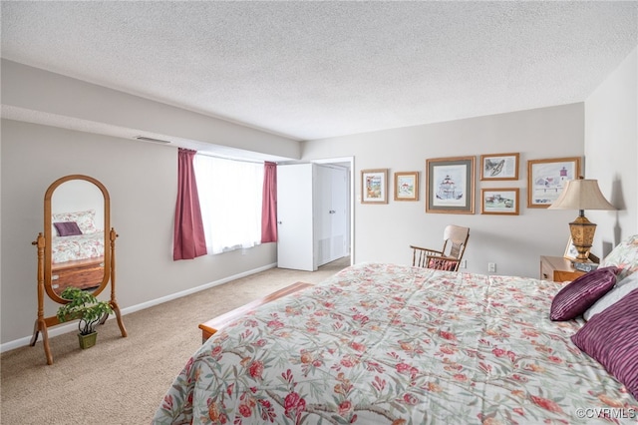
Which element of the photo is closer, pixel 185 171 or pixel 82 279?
pixel 82 279

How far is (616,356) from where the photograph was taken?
958mm

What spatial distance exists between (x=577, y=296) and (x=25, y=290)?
4.23 metres

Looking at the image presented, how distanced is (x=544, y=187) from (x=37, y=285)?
18.2ft

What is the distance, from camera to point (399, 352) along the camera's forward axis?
1149 millimetres

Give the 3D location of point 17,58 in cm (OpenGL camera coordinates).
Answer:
(-225, 115, -218)

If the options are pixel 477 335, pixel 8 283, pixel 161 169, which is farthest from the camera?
pixel 161 169

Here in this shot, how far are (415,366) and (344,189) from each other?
569 cm

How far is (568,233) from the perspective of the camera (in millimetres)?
3451

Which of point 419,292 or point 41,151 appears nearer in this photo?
point 419,292

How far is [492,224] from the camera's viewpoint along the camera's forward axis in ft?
12.6

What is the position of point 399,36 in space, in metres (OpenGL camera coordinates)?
(0.53, 1.17, -1.94)

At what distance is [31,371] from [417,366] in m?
2.99

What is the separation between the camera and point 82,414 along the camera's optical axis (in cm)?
185

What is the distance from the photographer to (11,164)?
2.61 metres

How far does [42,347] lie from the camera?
268 cm

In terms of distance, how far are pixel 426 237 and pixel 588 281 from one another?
2832mm

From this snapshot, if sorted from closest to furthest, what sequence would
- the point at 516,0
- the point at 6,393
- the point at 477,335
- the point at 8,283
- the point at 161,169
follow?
the point at 477,335 < the point at 516,0 < the point at 6,393 < the point at 8,283 < the point at 161,169

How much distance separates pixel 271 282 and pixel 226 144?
226cm

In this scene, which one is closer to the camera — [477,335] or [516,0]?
[477,335]

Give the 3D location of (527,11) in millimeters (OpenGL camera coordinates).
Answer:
(1208, 1162, -1685)

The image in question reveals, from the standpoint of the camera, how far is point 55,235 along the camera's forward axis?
2.75 meters

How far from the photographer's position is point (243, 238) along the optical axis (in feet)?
16.5
